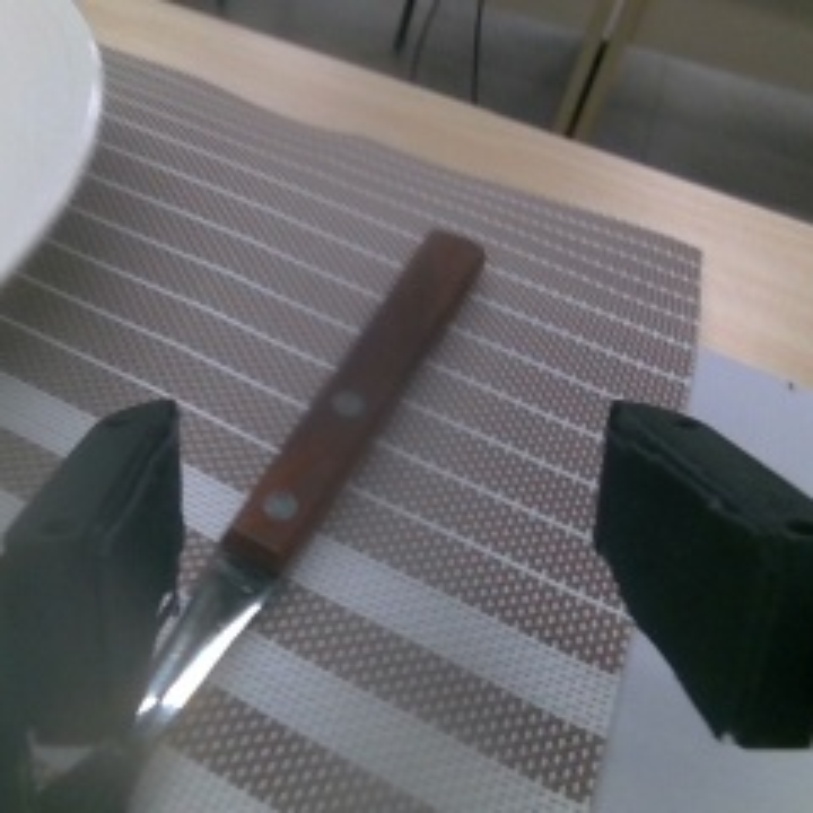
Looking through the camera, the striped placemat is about 12.3 centimetres away.
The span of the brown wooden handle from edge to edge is 1.4 centimetres.
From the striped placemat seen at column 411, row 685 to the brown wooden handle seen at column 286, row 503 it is 3.8 centimetres.
